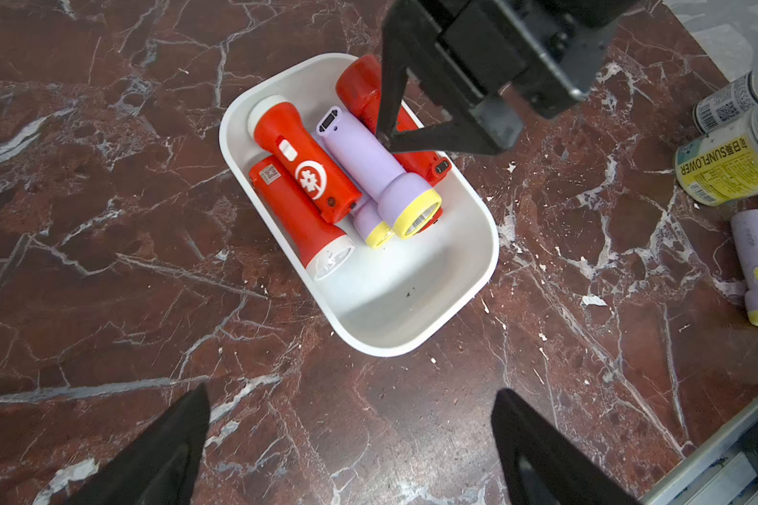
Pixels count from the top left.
How far ahead of your fingertips is the smaller lavender flashlight at 369,231, counting only the way the gripper faces? In mm, please. Just the number.
192
Given the gripper's current pointing direction, how far ahead of the fingertips is the marble at 43,237? In mm, please. Just the number.
188
Is the marble at 43,237 positioned to the left or right of the gripper in this frame?
left
